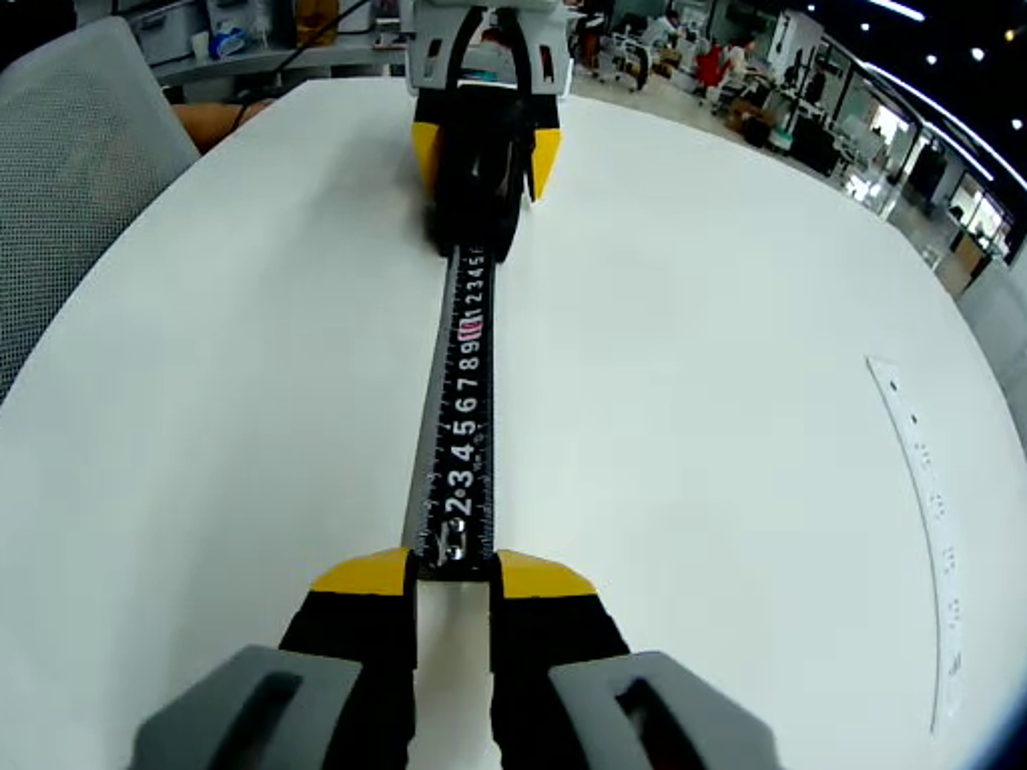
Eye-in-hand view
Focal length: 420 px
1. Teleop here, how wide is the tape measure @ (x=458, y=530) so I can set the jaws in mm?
24 mm
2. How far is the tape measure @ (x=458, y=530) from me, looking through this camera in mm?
129 mm
